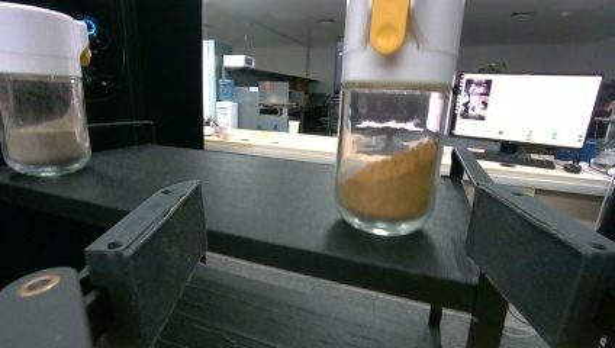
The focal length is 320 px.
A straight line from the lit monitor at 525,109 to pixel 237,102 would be 3.80 meters long.
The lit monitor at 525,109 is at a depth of 1.67 meters.
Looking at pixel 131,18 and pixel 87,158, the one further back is pixel 131,18.
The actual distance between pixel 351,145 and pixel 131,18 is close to 1.41 meters.
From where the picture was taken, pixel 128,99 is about 1.27 meters away.
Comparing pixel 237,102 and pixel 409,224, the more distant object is pixel 237,102.
